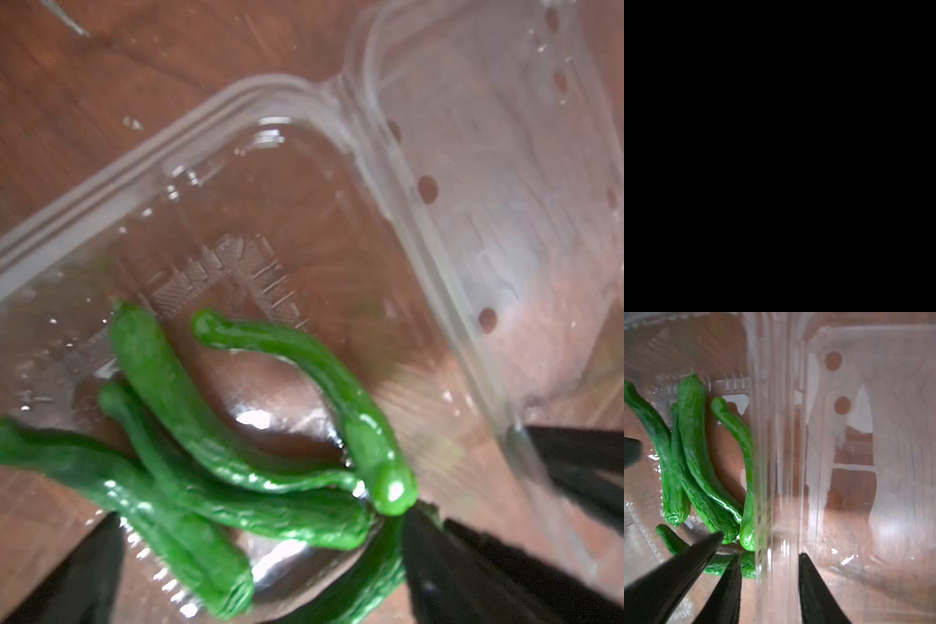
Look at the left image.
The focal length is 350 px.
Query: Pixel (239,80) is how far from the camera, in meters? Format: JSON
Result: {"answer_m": 0.112}
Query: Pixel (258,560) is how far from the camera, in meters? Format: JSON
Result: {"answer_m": 0.141}
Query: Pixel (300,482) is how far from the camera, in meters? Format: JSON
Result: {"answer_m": 0.122}
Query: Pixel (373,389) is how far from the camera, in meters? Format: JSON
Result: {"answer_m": 0.143}
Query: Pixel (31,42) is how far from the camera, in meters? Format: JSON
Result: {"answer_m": 0.094}
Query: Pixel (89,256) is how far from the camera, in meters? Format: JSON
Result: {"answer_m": 0.108}
